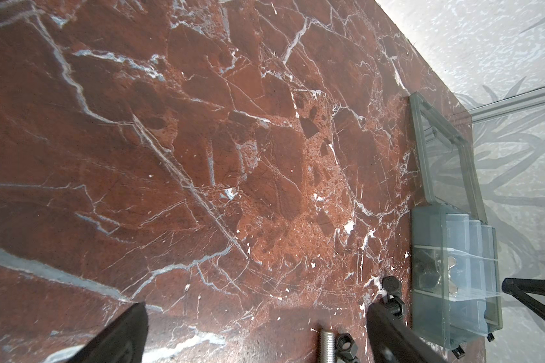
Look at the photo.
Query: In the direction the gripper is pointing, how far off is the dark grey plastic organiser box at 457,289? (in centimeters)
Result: approximately 18.2 centimeters
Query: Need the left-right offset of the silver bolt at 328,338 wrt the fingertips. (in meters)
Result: right 0.072 meters
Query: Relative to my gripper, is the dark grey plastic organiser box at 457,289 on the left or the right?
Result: right
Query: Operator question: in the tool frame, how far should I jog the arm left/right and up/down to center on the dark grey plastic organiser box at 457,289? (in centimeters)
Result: right 31.7 centimeters, down 19.9 centimeters
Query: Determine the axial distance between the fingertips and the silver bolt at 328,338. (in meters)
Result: approximately 0.078 meters
